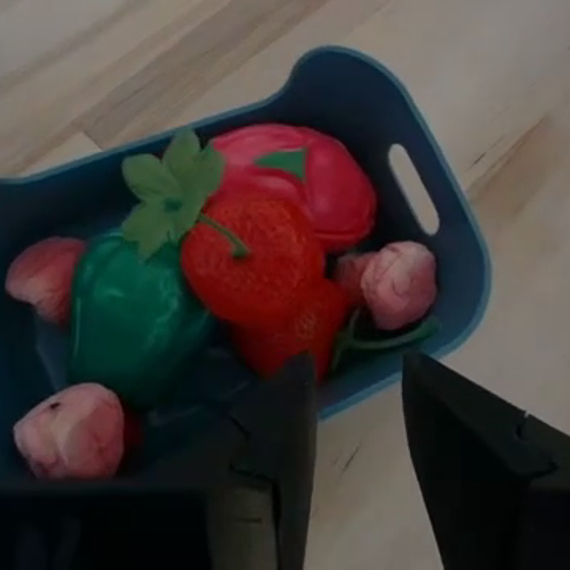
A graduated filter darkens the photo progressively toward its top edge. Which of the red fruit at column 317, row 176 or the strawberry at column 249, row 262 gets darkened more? the red fruit
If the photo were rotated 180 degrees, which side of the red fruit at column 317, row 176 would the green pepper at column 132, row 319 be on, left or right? right
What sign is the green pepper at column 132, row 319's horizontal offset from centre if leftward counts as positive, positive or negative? positive
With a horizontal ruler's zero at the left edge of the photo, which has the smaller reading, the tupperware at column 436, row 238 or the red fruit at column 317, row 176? the red fruit
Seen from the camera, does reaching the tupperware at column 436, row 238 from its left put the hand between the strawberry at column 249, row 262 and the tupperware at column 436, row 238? yes
